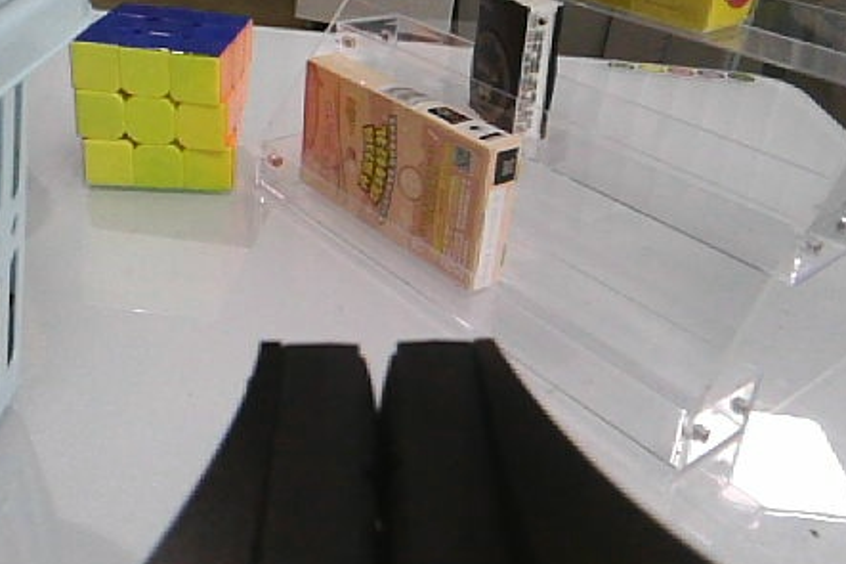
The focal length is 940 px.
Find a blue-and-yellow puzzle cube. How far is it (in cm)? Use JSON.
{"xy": [161, 73], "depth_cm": 54.3}
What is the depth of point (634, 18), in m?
0.484
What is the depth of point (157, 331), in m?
0.446
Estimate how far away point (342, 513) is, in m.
0.082
